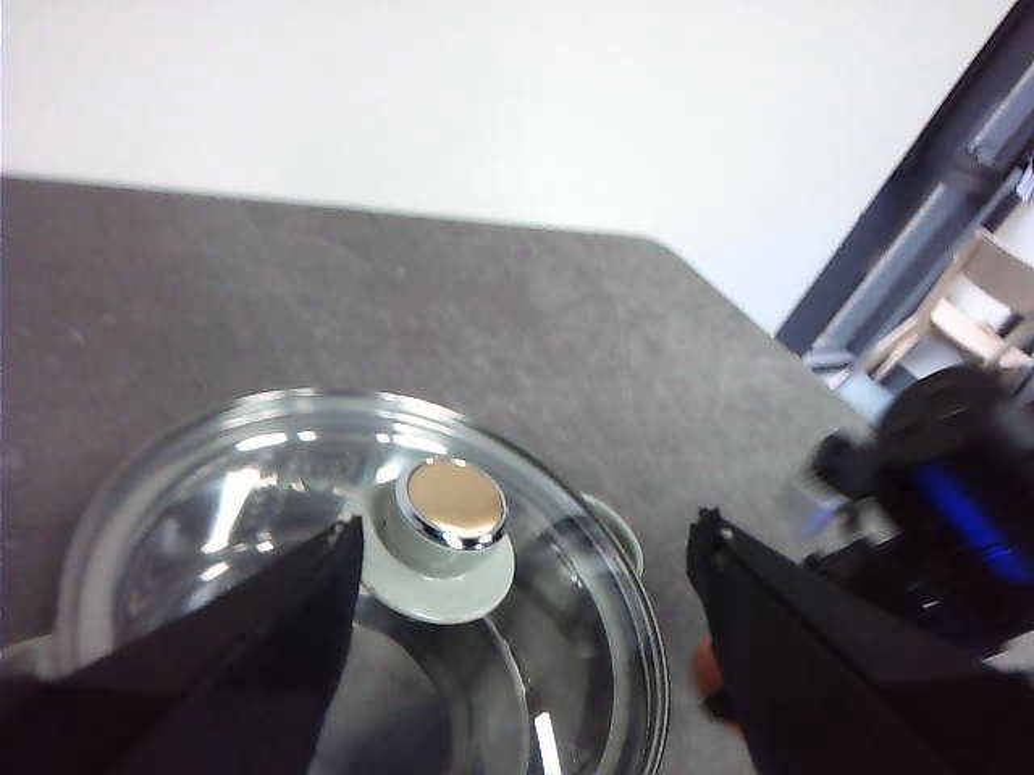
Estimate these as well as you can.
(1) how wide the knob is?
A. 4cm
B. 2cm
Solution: A.
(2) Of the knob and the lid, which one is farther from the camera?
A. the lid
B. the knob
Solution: A.
